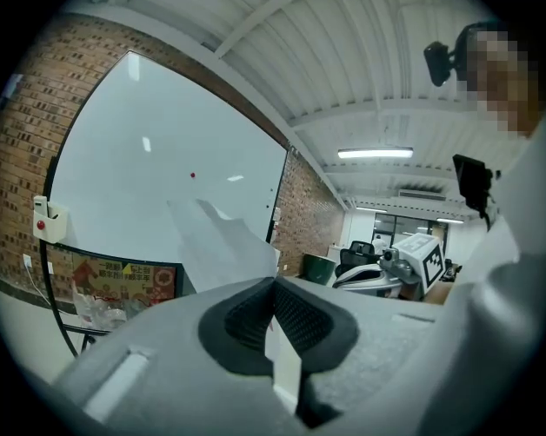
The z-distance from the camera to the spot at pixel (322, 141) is one hundred ninety-five centimetres.
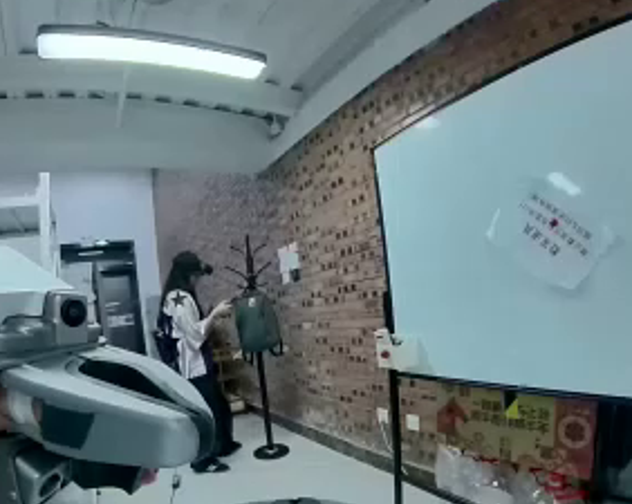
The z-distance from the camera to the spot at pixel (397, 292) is one hundred two centimetres.
